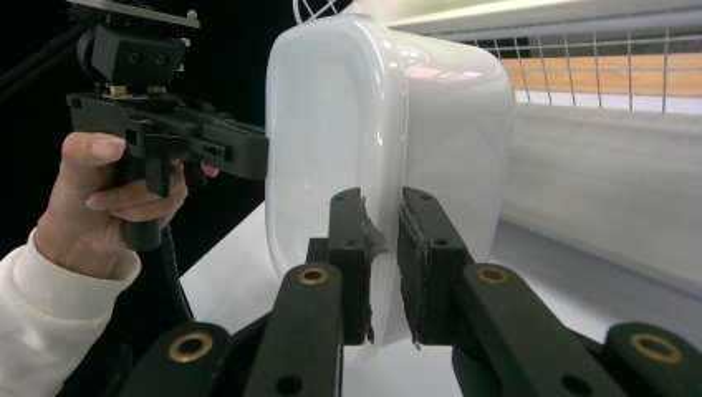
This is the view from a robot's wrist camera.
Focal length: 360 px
Tell me the depth offset from point x=588, y=255 to point x=245, y=253. I need it in cm. Reply in plain English. -> Just about 24.1 centimetres.
Quick check: how far is point x=586, y=323 from point x=654, y=220? I need it in cm. Reply in plain English. -> Looks like 9.0 centimetres.
Please tell me whether point x=654, y=220 or point x=431, y=144 is farther from the camera. Reply in plain English. -> The farther one is point x=654, y=220.
Tell me the distance from the viewpoint to point x=586, y=323. I need it in cm. Reply in plain English. -> Around 25.1 centimetres.
How far back from the lens is point x=267, y=288? I need it in cm. Reply in plain English. -> Close to 44.7 centimetres.
i need the depth for point x=158, y=202
I need it in cm. Reply in plain English. -> Around 23.3 centimetres.
Straight-line distance, point x=267, y=288 to point x=431, y=144? I need it in cm. Reply in plain English. -> Somewhere around 37.3 centimetres.
